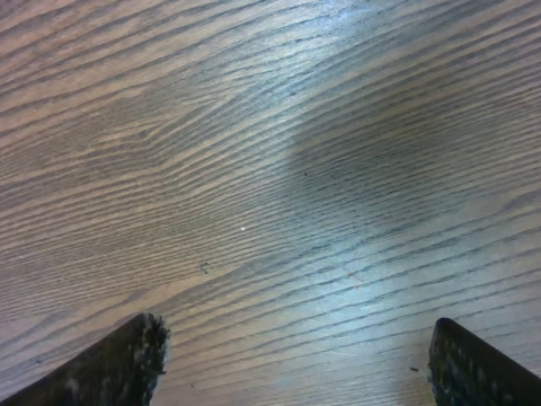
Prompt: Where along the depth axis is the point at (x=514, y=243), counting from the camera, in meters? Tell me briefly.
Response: The point at (x=514, y=243) is at a depth of 0.18 m.

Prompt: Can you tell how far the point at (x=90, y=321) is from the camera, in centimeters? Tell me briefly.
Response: The point at (x=90, y=321) sits 27 cm from the camera.

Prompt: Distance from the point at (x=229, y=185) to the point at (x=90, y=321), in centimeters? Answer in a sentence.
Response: The segment joining the point at (x=90, y=321) and the point at (x=229, y=185) has a length of 16 cm.

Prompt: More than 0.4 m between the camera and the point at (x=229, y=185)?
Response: no

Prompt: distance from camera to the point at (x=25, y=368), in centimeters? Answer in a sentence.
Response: The point at (x=25, y=368) appears at a camera distance of 31 cm.

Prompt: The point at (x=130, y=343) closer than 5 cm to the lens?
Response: no

